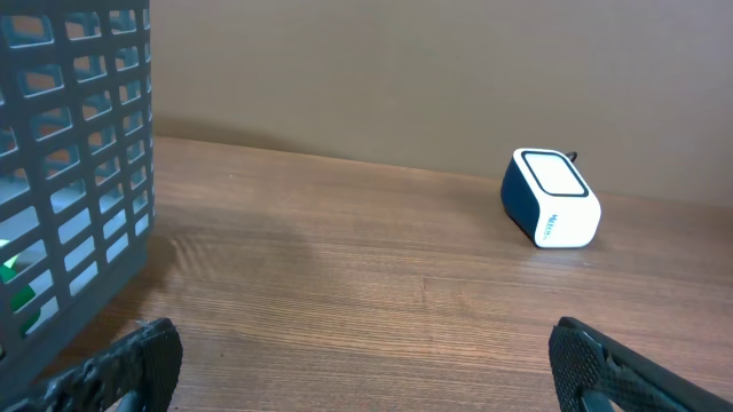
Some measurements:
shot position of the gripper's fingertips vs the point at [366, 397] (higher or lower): higher
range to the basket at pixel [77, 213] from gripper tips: 22.6 centimetres
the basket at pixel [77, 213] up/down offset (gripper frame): 3.2 centimetres down
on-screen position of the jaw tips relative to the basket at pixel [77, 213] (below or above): below
